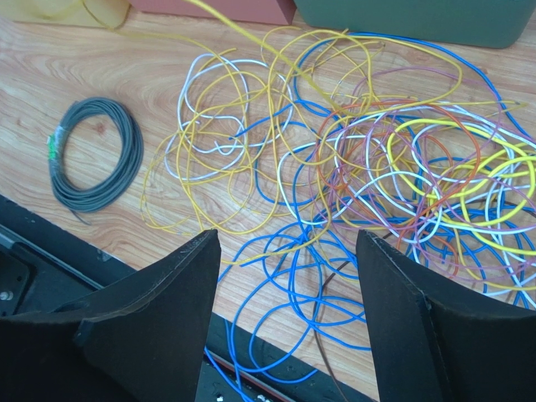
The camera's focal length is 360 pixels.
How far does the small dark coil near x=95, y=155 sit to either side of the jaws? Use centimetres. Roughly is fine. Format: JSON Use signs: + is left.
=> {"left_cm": 21}
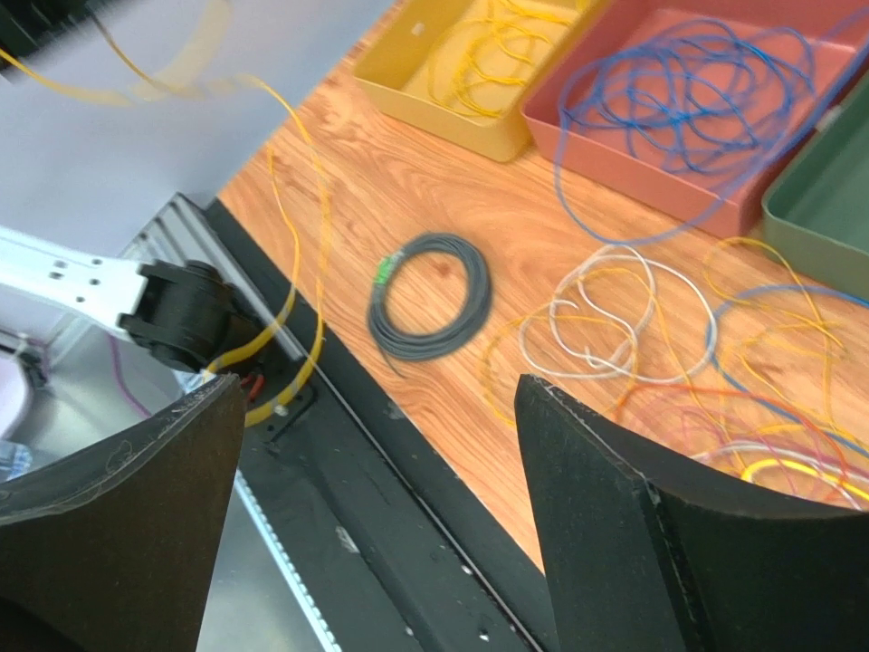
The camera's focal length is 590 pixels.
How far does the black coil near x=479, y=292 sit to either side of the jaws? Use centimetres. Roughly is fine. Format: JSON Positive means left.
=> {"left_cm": -9}
